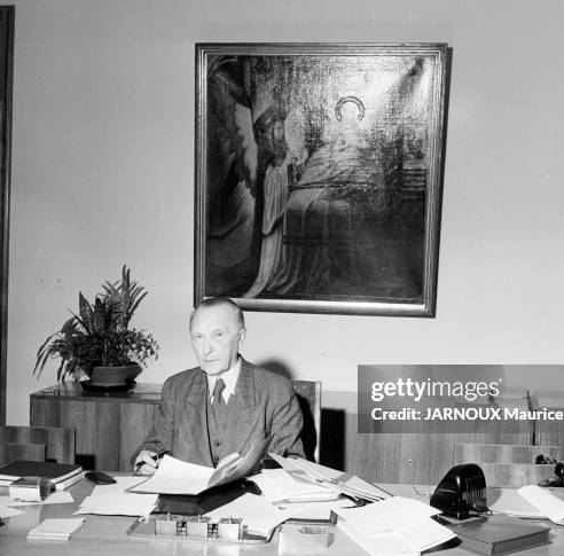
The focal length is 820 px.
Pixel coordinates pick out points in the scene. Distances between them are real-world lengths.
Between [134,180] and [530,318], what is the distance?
2181 mm

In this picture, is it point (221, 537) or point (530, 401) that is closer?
point (221, 537)

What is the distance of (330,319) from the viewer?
4265 mm

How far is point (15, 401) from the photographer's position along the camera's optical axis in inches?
178

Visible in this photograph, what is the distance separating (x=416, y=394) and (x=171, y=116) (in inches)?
75.9

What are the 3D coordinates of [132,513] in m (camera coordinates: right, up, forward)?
(-0.41, -0.64, 2.23)

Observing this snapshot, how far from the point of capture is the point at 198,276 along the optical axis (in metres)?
4.32

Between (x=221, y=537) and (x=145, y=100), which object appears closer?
(x=221, y=537)

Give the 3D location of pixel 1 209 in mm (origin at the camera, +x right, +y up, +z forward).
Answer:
(-1516, 372, 4464)

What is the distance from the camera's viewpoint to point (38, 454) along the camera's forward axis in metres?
2.97

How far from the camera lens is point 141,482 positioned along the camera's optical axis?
2.52 metres

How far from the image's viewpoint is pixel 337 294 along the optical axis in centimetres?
423

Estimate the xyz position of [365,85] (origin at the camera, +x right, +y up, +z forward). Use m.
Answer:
(0.42, 0.98, 4.18)

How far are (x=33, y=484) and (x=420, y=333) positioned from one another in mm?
2335

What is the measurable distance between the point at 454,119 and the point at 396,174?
0.40 m

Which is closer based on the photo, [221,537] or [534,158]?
[221,537]

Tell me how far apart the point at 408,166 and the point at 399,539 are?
2.46 m

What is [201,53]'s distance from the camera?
424 centimetres

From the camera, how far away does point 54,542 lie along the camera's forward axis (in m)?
2.05

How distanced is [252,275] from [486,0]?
1822 millimetres

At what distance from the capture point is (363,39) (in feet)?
13.7
